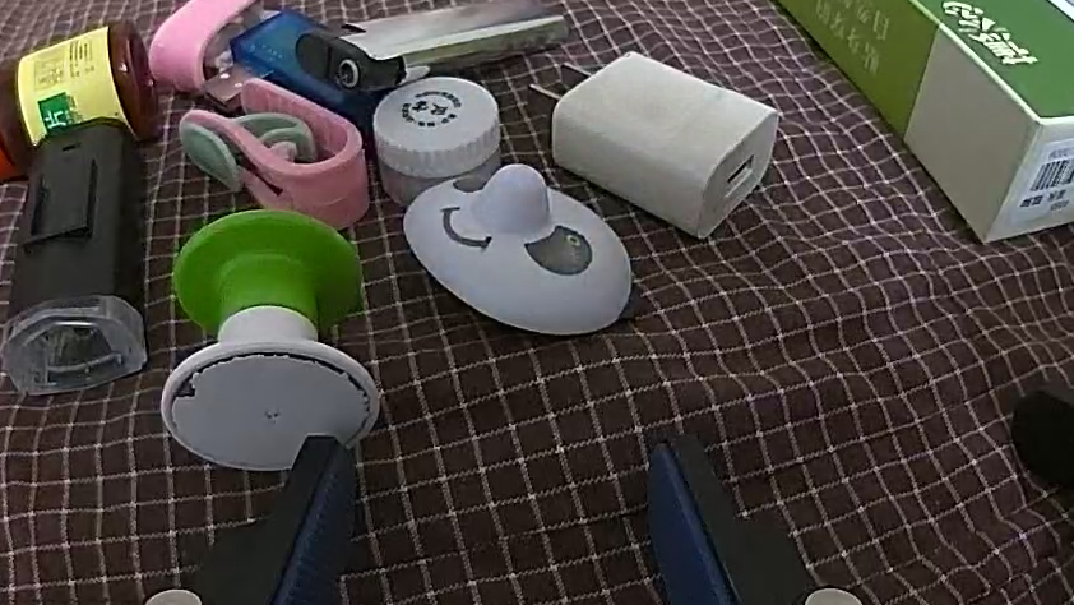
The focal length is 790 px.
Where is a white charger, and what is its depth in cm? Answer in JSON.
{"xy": [679, 146], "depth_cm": 15.0}
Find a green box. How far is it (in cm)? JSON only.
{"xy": [1047, 77], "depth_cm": 19.7}
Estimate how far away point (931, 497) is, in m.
0.114
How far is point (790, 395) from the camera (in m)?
0.128
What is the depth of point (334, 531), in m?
0.100
